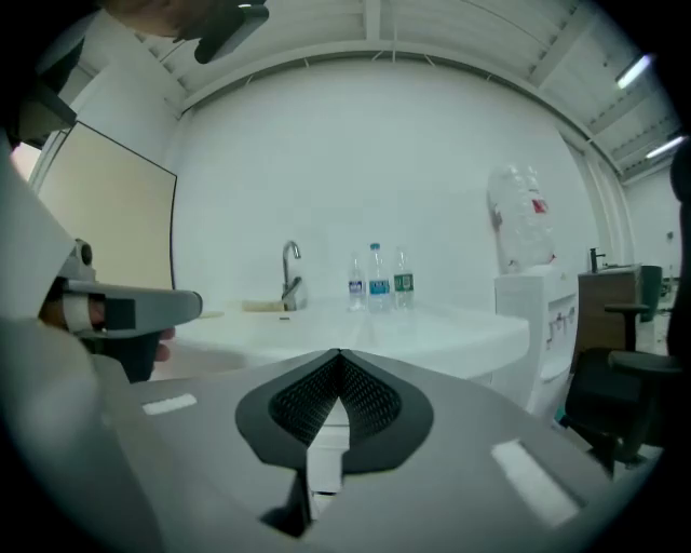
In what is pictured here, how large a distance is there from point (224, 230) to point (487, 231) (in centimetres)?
130.4

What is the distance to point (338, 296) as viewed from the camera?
654 mm

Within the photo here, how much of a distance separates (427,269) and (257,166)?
3.235 ft

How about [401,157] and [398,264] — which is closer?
[398,264]

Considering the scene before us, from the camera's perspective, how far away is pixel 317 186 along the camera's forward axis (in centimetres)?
68.4

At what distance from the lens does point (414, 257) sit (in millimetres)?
640

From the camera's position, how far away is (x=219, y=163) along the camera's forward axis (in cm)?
74.5

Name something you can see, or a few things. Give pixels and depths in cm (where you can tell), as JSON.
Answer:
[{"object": "water dispenser", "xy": [524, 232]}, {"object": "faucet", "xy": [288, 297], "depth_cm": 57.8}]

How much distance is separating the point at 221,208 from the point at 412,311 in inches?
40.31

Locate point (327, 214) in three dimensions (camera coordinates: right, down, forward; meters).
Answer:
(-0.082, -0.261, 0.674)

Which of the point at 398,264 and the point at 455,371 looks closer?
the point at 455,371

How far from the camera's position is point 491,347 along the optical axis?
152 mm

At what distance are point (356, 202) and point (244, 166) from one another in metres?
0.68

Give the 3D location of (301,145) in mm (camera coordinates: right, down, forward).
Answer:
(-235, -677, 703)

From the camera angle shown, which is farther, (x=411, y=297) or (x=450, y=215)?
(x=450, y=215)

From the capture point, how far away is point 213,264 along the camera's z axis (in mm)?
713

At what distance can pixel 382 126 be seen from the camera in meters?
0.68

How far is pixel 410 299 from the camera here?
0.51m
